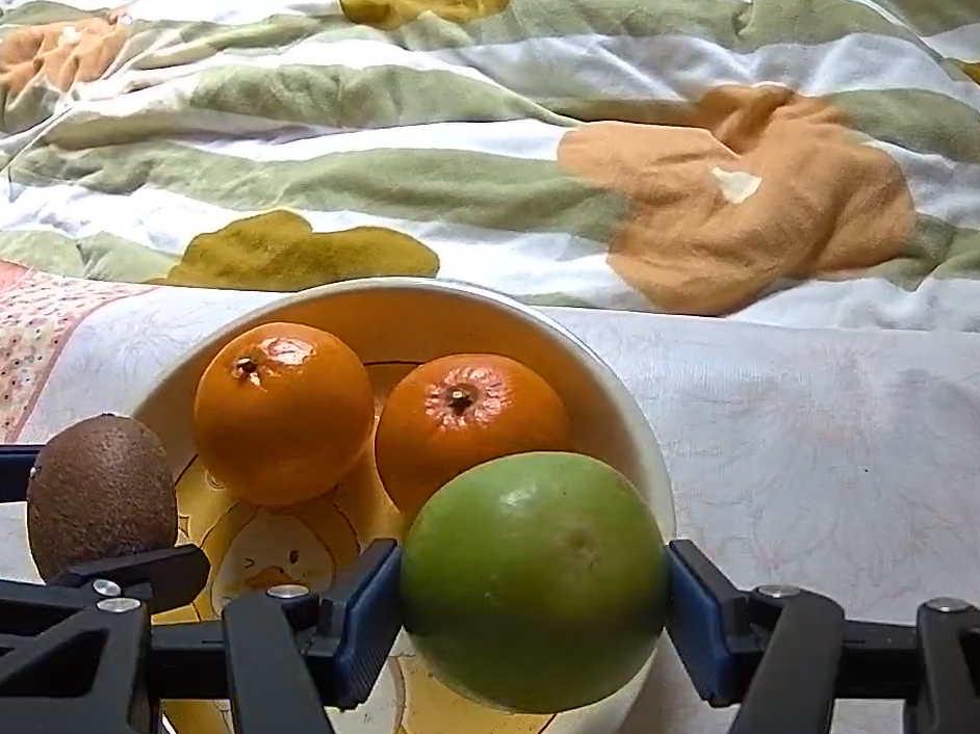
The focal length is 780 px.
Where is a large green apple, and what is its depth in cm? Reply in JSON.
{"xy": [536, 566], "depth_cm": 11.6}
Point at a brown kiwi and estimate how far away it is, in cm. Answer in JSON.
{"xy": [102, 486], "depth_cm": 18.9}
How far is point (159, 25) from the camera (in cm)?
88.1
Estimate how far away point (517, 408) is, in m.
0.221
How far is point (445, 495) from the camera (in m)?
0.130
